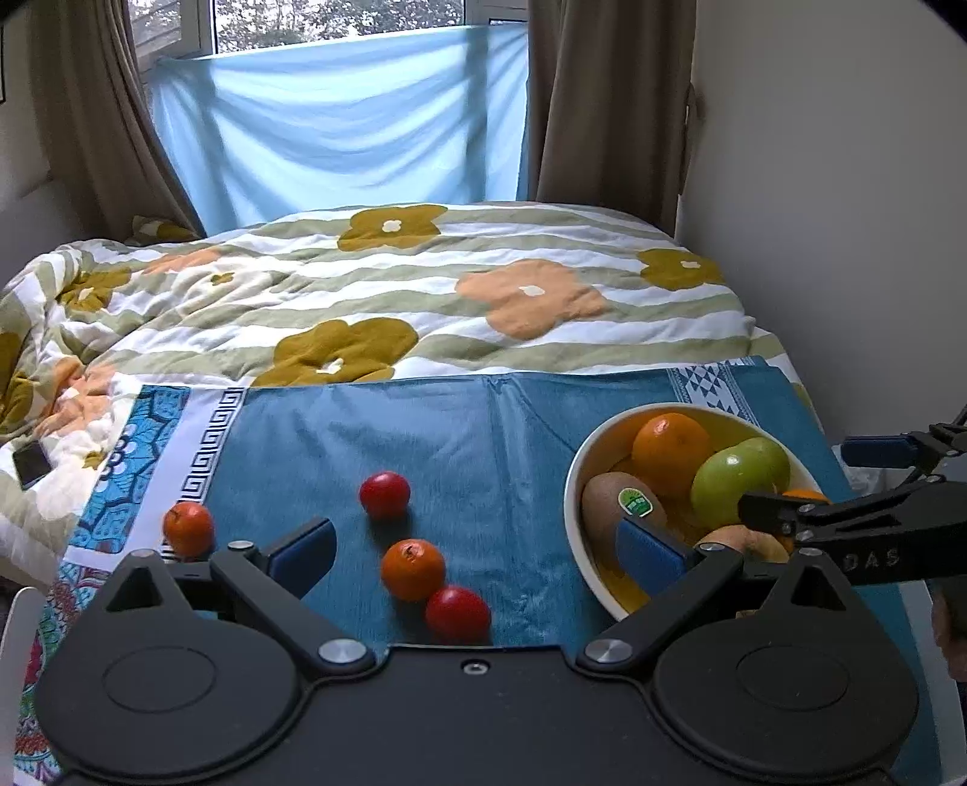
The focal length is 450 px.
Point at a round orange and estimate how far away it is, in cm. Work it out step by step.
Location: (411, 569)
Edge pixels: (380, 570), (445, 570)
Size in pixels = 445 − 380 = 65 px
True size ≈ 3.6 cm
Distance = focal length × true size ÷ size in pixels = 450 × 3.6 ÷ 65 = 24.9 cm
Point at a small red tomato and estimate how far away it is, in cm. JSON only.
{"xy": [458, 615], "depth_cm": 22.4}
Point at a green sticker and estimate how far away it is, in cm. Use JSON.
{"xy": [633, 500], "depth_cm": 24.6}
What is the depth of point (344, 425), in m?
0.351
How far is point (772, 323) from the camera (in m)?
0.951
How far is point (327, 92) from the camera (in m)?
1.134
